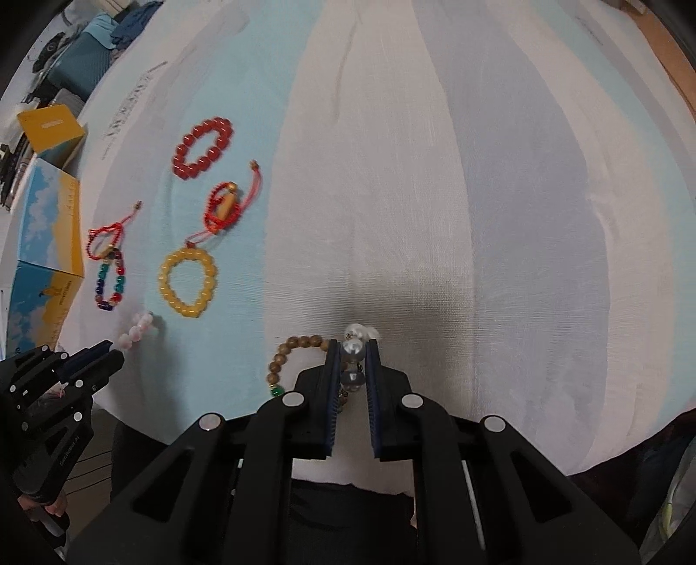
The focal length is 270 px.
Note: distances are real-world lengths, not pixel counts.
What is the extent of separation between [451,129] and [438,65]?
0.105 metres

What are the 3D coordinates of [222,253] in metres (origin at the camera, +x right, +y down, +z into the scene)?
(-0.105, -0.023, 0.193)

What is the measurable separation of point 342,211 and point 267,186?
67 millimetres

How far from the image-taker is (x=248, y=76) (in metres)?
0.231

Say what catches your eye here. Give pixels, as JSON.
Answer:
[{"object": "brown wooden bead bracelet", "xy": [289, 359]}, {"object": "short pearl strand", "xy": [355, 348]}]

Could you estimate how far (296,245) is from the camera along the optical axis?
18.6 centimetres

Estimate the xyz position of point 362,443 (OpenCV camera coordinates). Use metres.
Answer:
(0.006, 0.114, 0.165)

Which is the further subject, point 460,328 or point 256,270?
point 256,270

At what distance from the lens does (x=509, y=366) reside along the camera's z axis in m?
0.161

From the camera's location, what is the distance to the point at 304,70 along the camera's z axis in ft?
0.722

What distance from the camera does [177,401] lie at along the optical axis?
7.21 inches

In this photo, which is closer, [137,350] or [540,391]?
[540,391]

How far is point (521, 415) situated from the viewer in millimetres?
154

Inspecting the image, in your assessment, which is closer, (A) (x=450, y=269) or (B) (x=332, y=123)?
(A) (x=450, y=269)

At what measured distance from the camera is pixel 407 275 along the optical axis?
6.90 inches

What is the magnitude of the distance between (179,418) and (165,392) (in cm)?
2.7

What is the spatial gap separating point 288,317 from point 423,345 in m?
0.094

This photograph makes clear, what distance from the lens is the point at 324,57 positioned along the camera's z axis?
0.223 metres
